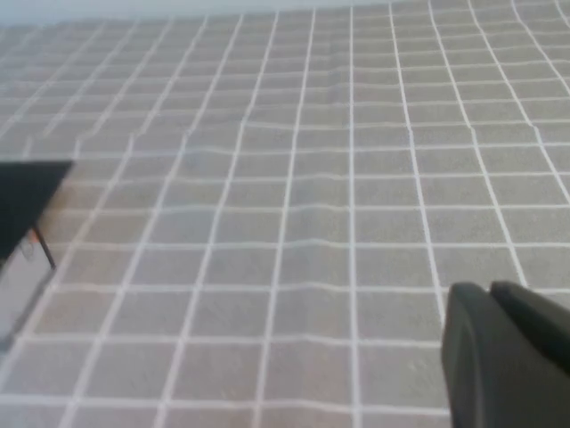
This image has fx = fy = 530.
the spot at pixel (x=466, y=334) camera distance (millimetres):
102
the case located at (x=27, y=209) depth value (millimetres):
351
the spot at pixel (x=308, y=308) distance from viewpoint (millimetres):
314
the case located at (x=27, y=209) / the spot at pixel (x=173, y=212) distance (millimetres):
98
